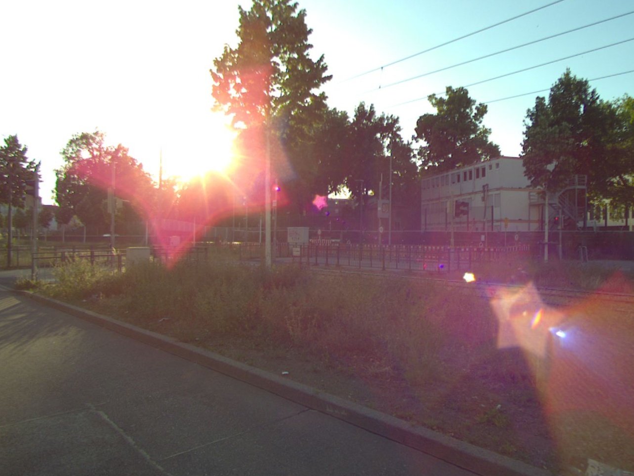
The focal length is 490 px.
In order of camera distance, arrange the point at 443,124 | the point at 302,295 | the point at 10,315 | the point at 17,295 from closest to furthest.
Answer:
the point at 302,295, the point at 10,315, the point at 17,295, the point at 443,124

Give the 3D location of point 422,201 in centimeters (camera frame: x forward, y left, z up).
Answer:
(5926, -1298, 437)

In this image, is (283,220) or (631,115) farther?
(283,220)

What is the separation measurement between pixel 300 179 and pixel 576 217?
43676 millimetres

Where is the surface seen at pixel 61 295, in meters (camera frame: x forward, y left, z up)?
(11.49, 5.62, -1.22)

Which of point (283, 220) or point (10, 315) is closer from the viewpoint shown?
point (10, 315)

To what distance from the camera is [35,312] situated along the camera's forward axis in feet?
33.1

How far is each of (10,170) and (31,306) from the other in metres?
13.7

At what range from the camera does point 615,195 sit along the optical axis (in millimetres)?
55002

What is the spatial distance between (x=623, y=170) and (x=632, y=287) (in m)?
48.2

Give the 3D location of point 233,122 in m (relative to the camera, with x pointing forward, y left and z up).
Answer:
(10.10, 1.67, 2.28)

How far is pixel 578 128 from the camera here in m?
47.0

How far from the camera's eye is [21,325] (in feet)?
28.5

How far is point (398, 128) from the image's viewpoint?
2311 inches

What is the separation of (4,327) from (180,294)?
9.43 ft

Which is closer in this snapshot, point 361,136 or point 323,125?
point 323,125

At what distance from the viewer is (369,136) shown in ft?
174

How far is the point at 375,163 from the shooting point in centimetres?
5172

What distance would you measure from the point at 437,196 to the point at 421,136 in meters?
17.0

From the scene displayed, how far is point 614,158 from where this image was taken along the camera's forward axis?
49.7 meters

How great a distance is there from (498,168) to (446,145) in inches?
919

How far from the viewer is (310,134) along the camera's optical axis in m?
10.6

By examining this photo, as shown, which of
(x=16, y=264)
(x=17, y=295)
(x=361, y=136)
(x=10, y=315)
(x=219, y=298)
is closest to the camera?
(x=219, y=298)
